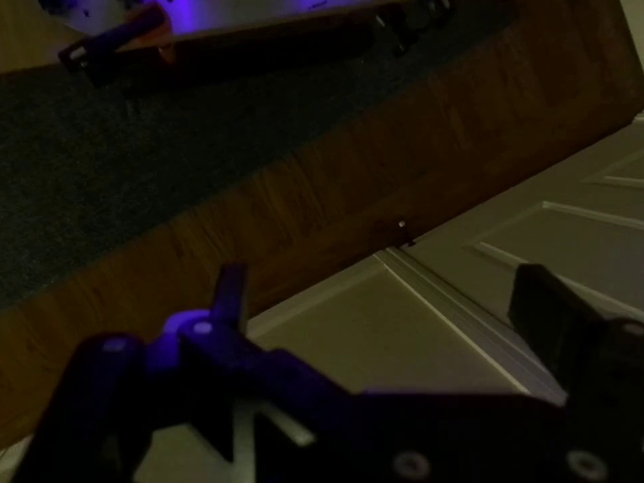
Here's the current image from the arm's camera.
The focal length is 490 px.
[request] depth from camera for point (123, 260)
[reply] 1.40m.
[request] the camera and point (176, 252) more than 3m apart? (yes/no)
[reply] No.
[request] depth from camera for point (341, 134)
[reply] 1.44m.
